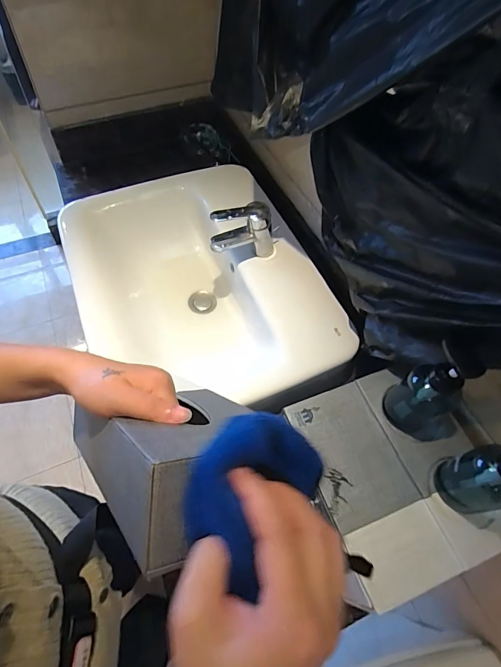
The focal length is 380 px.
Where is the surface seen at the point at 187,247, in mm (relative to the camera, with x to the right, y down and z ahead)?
(-145, -199, 840)

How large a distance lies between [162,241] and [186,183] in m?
0.145

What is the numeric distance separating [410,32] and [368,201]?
19.7 centimetres

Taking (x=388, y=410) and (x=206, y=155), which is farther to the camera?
(x=206, y=155)

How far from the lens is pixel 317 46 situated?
0.461 m

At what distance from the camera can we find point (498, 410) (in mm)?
525

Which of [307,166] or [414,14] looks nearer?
[414,14]

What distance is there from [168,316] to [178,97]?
621 mm

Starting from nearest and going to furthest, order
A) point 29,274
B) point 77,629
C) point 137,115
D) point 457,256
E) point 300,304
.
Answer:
point 77,629 → point 457,256 → point 300,304 → point 137,115 → point 29,274

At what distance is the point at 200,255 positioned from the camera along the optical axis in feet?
2.750

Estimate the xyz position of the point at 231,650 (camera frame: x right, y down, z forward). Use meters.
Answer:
(-0.010, 0.145, 0.189)

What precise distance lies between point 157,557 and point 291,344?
1.641 feet

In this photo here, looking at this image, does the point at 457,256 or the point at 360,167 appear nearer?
the point at 457,256

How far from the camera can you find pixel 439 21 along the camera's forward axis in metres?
0.308

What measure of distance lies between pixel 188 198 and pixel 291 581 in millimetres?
791

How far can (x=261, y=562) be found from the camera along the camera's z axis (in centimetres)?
20.0

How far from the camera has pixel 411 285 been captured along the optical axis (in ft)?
1.624

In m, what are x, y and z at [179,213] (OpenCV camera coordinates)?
(-0.164, -0.278, 0.834)

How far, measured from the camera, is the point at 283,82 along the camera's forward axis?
0.533m

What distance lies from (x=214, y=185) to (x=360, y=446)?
2.049ft

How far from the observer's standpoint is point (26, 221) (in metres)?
1.781

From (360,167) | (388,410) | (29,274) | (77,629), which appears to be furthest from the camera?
(29,274)

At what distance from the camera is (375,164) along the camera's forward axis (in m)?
0.456
